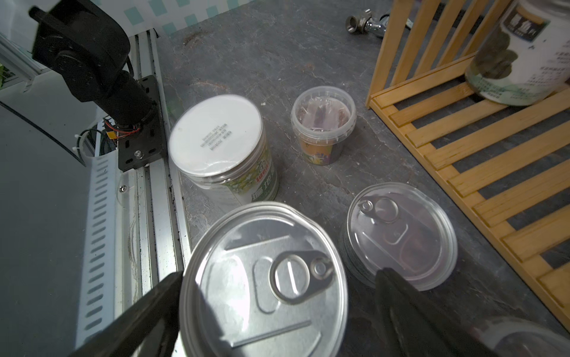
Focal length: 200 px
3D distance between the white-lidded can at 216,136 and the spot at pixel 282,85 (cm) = 21.2
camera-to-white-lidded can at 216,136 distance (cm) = 17.0
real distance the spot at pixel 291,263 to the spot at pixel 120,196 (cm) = 29.5
